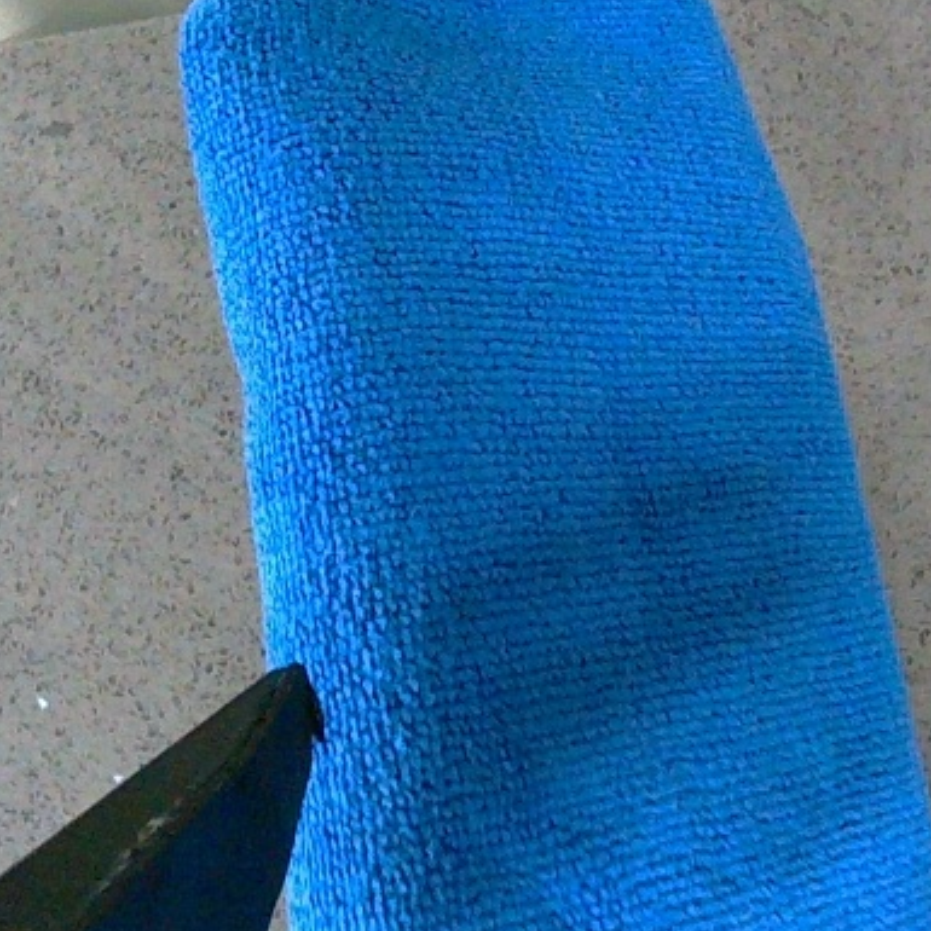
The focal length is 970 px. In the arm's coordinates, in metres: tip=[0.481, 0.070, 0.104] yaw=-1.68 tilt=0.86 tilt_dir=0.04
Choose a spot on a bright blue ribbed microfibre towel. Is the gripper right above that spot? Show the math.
Bright blue ribbed microfibre towel: at (617, 823)
Where the gripper would land: (706, 739)
Error right in the image ≈ -0.012 m
Error up in the image ≈ -0.012 m
Image right, in the arm's axes = (cos(yaw), sin(yaw)) = (cos(-1.68), sin(-1.68)) = (-0.109, -0.994)
Image up, in the arm's axes = (-sin(yaw), cos(yaw)) = (0.994, -0.109)
Move = error right × image right + error up × image up = -0.012 × (-0.109, -0.994) + (-0.012) × (0.994, -0.109) = (-0.011, 0.013) m
Target = tip + move = (0.481, 0.070) + (-0.011, 0.013) = (0.470, 0.083) m
Length of the move = √((-0.011)² + 0.013²) = 0.017 m
Lined up (within 0.02 m)? 0.017 < 0.02, so yes
